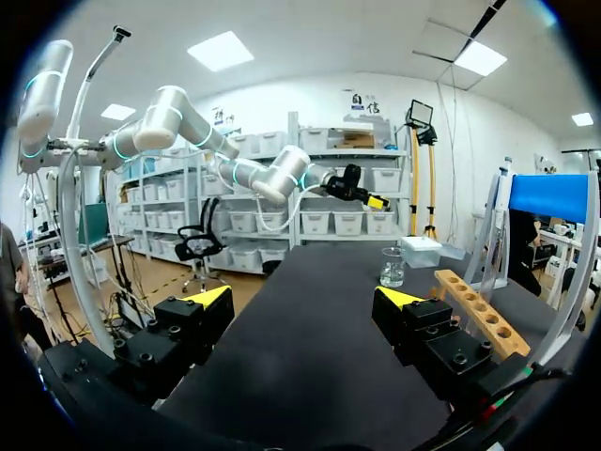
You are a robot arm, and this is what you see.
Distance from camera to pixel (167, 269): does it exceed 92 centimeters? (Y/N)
Y.

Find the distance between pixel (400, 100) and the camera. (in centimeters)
It's 204.5 centimeters away.

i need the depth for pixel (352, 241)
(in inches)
Somewhere near 83.5 inches.

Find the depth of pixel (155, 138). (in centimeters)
38.1 centimeters from the camera.

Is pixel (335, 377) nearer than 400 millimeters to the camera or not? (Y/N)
Y.

